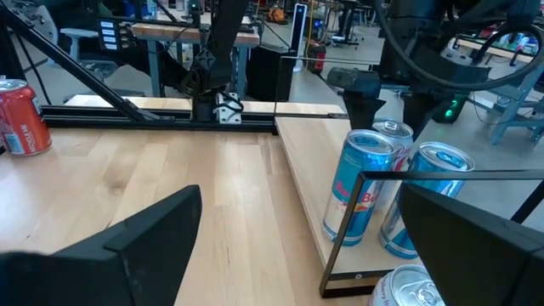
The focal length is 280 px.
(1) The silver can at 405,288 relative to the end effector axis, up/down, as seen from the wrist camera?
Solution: Down 11.4 cm
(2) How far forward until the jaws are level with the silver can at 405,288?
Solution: 6.3 cm
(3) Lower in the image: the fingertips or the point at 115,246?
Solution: The point at 115,246
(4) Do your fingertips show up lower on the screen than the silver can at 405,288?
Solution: No
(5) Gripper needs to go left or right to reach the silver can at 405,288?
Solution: Right
